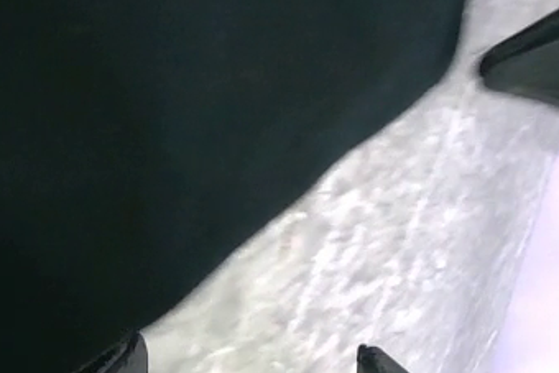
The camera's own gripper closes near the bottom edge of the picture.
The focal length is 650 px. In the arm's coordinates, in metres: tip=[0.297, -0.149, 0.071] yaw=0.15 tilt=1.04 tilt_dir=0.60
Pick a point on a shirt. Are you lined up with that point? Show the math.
Shirt: pixel (50, 128)
Going straight down, the gripper lands at: (117, 303)
Gap right in the image ≈ -0.011 m
Gap up in the image ≈ 0.049 m
Image right, in the arm's axes = (cos(yaw), sin(yaw)) = (cos(0.15), sin(0.15)) = (0.989, 0.149)
Image up, in the arm's axes = (-sin(yaw), cos(yaw)) = (-0.149, 0.989)
Move = gap right · image right + gap up · image up = -0.011 · (0.989, 0.149) + 0.049 · (-0.149, 0.989) = (-0.018, 0.047) m
Target = tip + move = (0.297, -0.149) + (-0.018, 0.047) = (0.279, -0.102) m
Distance to move = √((-0.018)² + 0.047²) = 0.050 m
Lined up (within 0.02 m)? 0.050 ≥ 0.02, so no
